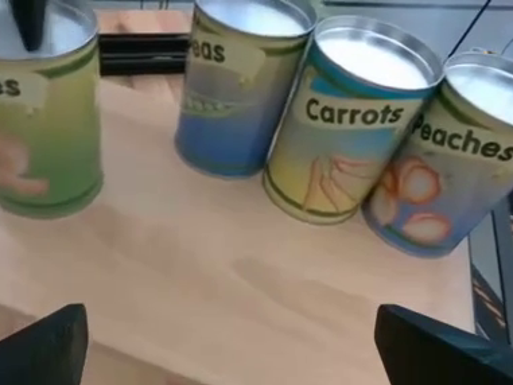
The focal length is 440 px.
Measure the gap from the fingertips to the silver-topped can at (249, 32).
15.8 cm
